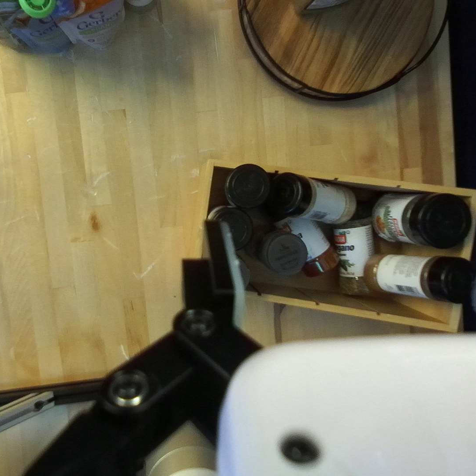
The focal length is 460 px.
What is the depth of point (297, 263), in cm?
46.3
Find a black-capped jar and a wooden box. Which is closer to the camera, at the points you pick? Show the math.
Black-capped jar: pixel (418, 218), depth: about 45.5 cm
Wooden box: pixel (303, 291), depth: about 55.5 cm
Depths: 45.5 < 55.5
Closer to the camera: black-capped jar
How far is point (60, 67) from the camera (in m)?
0.56
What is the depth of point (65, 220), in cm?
57.1
